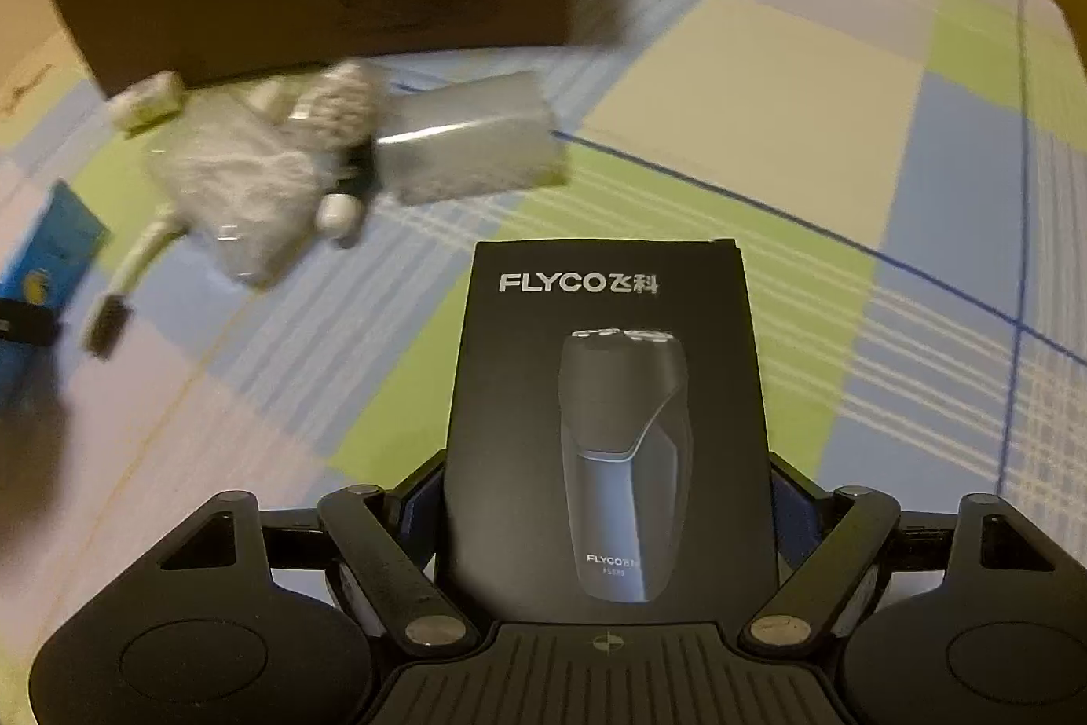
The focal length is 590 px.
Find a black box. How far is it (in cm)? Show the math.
Location: (606, 488)
Edge pixels: (450, 421), (766, 439)
Apparent size = √((766 − 450)² + (439 − 421)²) = 317 px
Physical size ≈ 6.6 cm
Distance from the camera = focal length × physical size ÷ apparent size = 590 × 6.6 ÷ 317 = 12.3 cm
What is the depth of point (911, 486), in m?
0.181
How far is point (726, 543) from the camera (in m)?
0.107
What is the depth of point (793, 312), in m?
0.217
